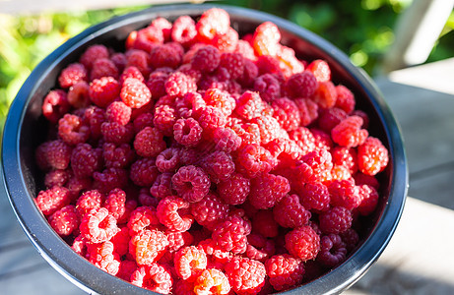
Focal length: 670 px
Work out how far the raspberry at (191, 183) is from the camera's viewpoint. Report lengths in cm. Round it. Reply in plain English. Along the camera's viewing axis, the raspberry at (191, 183) is 33 cm out.
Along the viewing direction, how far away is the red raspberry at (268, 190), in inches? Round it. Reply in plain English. Measured from the camera, the red raspberry at (268, 190) is 13 in away.
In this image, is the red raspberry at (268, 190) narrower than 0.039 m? yep
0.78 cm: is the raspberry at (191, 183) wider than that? yep
